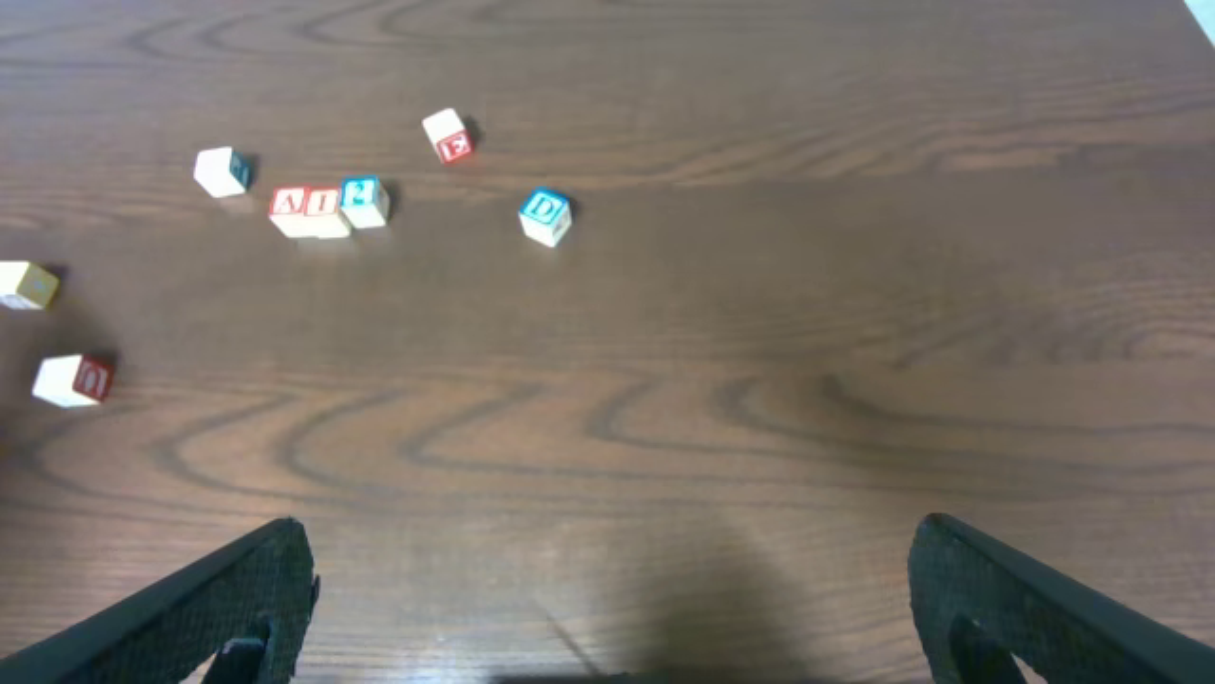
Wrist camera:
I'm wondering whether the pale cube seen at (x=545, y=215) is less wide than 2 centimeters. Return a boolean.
false
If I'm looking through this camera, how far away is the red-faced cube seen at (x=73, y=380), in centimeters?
46
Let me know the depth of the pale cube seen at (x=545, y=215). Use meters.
0.49
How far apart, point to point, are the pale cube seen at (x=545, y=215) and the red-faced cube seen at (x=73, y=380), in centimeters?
38
